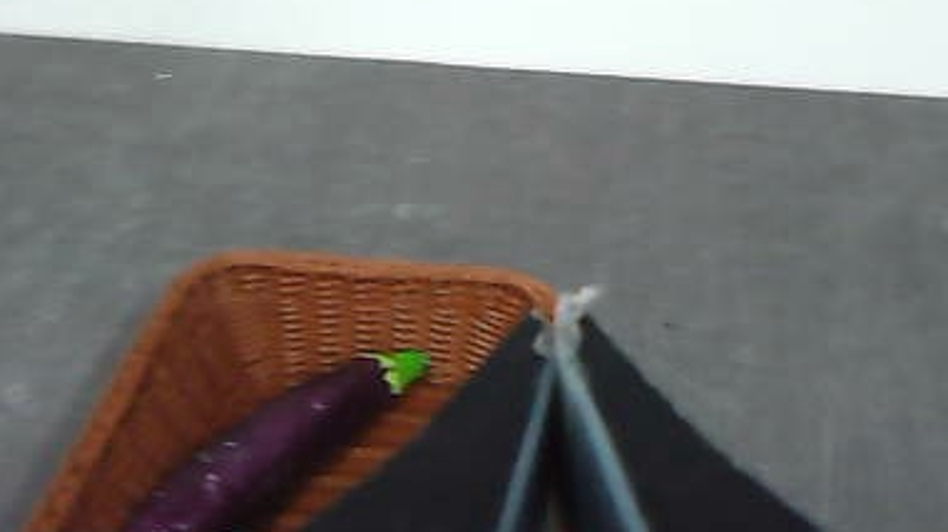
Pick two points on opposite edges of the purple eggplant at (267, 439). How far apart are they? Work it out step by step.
True size ≈ 3.9 cm
Edge pixels: (249, 415), (300, 483)
Size in the image = √((300 − 249)² + (483 − 415)²) = 85 px
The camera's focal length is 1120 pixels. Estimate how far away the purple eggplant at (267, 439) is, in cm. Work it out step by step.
Distance = focal length × true size / size in the image = 1120 × 3.9 / 85 = 51.4 cm
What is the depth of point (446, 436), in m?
0.096
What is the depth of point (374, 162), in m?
0.745
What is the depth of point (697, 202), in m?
0.733
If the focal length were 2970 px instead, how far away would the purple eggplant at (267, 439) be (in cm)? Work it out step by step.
Distance = focal length × true size / size in the image = 2970 × 3.9 / 85 = 136.3 cm
